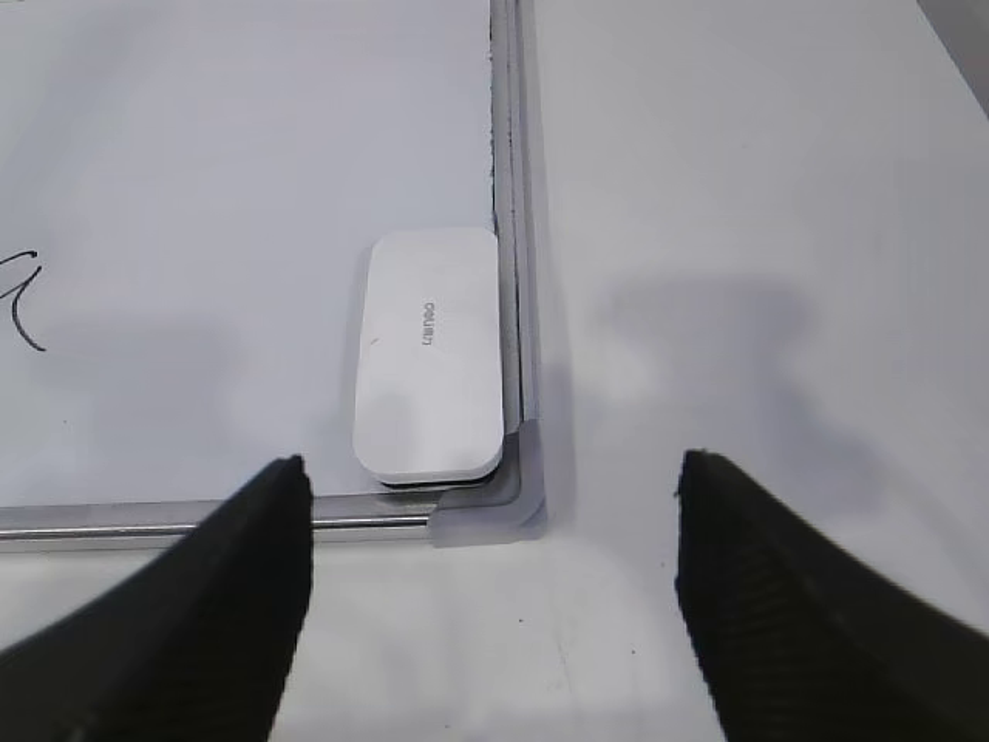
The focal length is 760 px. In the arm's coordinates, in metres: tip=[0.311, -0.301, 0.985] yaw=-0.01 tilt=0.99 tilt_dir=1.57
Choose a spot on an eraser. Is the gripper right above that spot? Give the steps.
Eraser: at (430, 353)
Spot straight below the gripper: (493, 689)
Offset right in the picture ≈ -0.024 m
Offset up in the picture ≈ 0.126 m
Picture right, in the arm's axes = (cos(yaw), sin(yaw)) = (cos(-0.01), sin(-0.01)) = (1.000, -0.010)
Picture up, in the arm's axes = (-sin(yaw), cos(yaw)) = (0.010, 1.000)
Move = offset right × picture right + offset up × picture up = -0.024 × (1.000, -0.010) + 0.126 × (0.010, 1.000) = (-0.023, 0.126) m
New position = tip + move = (0.311, -0.301) + (-0.023, 0.126) = (0.288, -0.175) m
Distance to move = √((-0.023)² + 0.126²) = 0.128 m
Lined up (within 0.02 m)? 0.128 ≥ 0.02, so no
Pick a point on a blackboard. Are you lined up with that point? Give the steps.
Blackboard: at (232, 184)
Spot straight below the gripper: (493, 689)
Offset right in the picture ≈ -0.147 m
Offset up in the picture ≈ 0.277 m
Picture right, in the arm's axes = (cos(yaw), sin(yaw)) = (cos(-0.01), sin(-0.01)) = (1.000, -0.010)
Picture up, in the arm's axes = (-sin(yaw), cos(yaw)) = (0.010, 1.000)
Move = offset right × picture right + offset up × picture up = -0.147 × (1.000, -0.010) + 0.277 × (0.010, 1.000) = (-0.144, 0.278) m
New position = tip + move = (0.311, -0.301) + (-0.144, 0.278) = (0.167, -0.023) m
Distance to move = √((-0.144)² + 0.278²) = 0.313 m
Lined up (within 0.02 m)? 0.313 ≥ 0.02, so no
